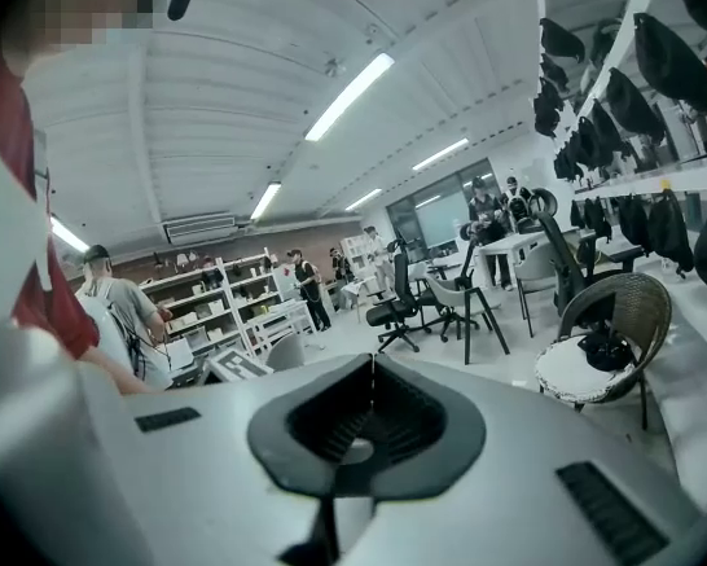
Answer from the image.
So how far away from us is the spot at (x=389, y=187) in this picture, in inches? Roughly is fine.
Approximately 179 in.

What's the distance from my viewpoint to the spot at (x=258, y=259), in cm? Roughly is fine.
Its depth is about 414 cm.

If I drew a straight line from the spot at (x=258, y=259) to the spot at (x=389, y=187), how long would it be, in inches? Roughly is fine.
Somewhere around 142 in.

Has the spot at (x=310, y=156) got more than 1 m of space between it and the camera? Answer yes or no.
yes

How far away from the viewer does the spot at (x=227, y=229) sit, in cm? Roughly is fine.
The depth is 365 cm.

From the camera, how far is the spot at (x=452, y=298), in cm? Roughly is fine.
Somewhere near 136 cm.

